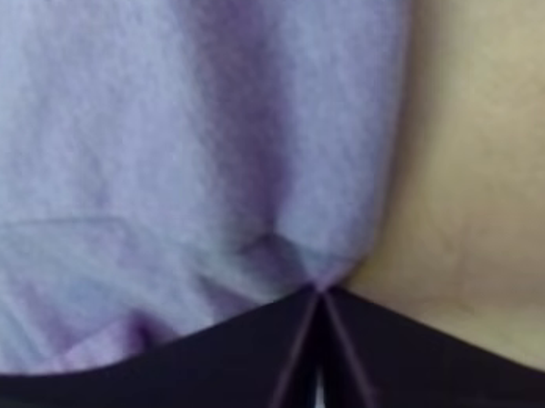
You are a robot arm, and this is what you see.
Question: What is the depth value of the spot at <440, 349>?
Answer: About 6.4 centimeters from the camera.

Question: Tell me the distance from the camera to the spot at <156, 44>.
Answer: The camera is 10.3 centimeters from the spot at <156, 44>.

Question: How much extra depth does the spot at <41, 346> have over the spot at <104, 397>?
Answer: Estimated 11.1 centimeters.

